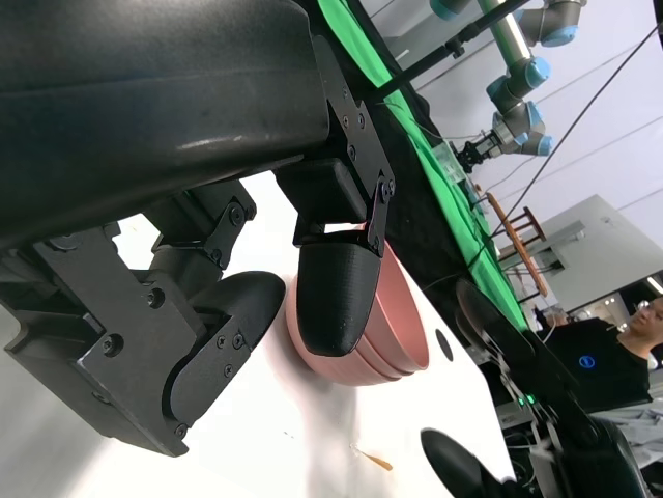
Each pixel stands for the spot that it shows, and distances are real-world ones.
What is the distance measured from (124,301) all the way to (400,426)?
15.06 inches

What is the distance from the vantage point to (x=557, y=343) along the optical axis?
1.636 metres

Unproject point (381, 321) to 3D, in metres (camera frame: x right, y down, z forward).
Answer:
(0.029, 0.046, 0.265)

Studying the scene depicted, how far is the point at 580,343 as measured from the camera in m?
1.589

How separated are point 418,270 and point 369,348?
0.846 meters

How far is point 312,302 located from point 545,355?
0.175 meters

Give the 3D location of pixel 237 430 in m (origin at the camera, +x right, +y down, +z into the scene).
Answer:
(-0.056, 0.102, 0.229)

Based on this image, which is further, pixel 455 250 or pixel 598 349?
pixel 598 349

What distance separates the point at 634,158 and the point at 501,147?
1202 mm

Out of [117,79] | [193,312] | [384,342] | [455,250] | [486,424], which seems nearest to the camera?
[117,79]

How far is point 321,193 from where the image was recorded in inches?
4.79

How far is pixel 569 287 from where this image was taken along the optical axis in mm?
1687

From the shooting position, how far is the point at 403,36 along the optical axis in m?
2.750

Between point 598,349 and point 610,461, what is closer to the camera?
point 610,461

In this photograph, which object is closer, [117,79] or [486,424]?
[117,79]

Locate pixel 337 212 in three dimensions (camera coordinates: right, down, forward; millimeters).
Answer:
(0, -11, 127)

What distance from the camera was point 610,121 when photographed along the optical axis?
2.108 metres

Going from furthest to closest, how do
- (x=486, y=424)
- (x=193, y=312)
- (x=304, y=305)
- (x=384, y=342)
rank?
(x=486, y=424) → (x=384, y=342) → (x=304, y=305) → (x=193, y=312)

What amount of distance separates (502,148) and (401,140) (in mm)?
670

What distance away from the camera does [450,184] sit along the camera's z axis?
1122 mm

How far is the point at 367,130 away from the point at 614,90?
8.180 feet

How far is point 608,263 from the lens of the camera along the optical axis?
1651mm

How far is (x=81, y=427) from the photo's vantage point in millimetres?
162
